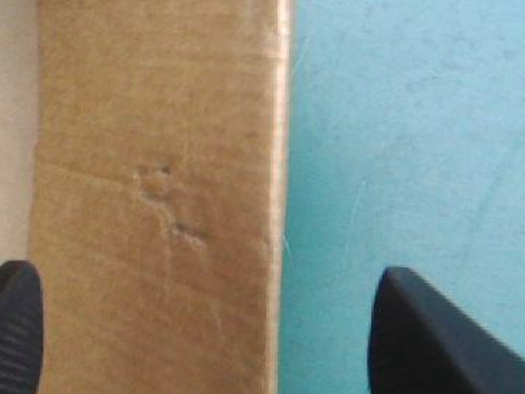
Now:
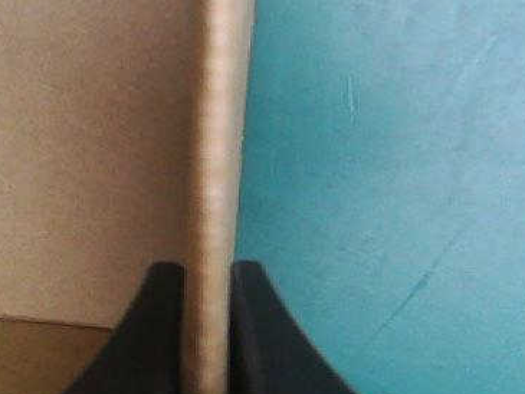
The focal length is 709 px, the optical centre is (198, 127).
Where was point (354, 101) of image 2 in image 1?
[289, 242]
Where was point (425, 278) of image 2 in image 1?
hidden
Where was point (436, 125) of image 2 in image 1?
[349, 246]
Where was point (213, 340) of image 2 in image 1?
moved
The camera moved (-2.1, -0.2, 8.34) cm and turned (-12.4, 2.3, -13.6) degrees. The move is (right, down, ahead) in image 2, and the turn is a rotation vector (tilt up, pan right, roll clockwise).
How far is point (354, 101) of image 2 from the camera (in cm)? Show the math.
In image 1: (289, 242)
Lens distortion: small
With the camera's turn undone = (289, 242) rotated by (12.4, -2.3, 13.6) degrees = (248, 103)
Parallax in x = 248 − 354 = -106 px
Pixels from centre = 248 − 198 = 50 px
Depth = (focal length × move right − pixels from centre × move ahead) ÷ parallax = (709 × (-2.1) − 50 × 8.34) ÷ (-106) = (-1488.9 − 417) ÷ (-106) = -1905.9 ÷ (-106) = 18.0 cm
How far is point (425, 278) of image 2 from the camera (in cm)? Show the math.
In image 1: hidden, so can't triangulate
Estimated depth ≈ 19.0 cm
